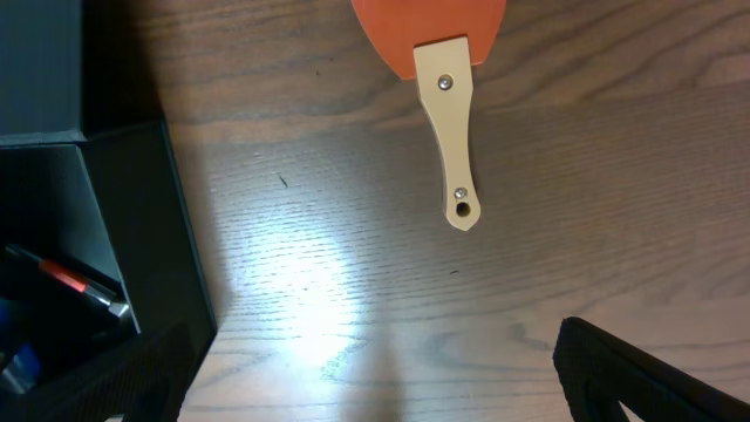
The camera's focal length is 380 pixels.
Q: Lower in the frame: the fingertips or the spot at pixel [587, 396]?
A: The spot at pixel [587, 396]
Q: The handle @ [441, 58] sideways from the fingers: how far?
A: Right: 4.1 cm
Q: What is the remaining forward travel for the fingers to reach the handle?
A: About 17.8 cm
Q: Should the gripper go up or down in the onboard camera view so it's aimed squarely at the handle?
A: Up
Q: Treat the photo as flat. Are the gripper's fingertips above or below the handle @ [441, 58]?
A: Below
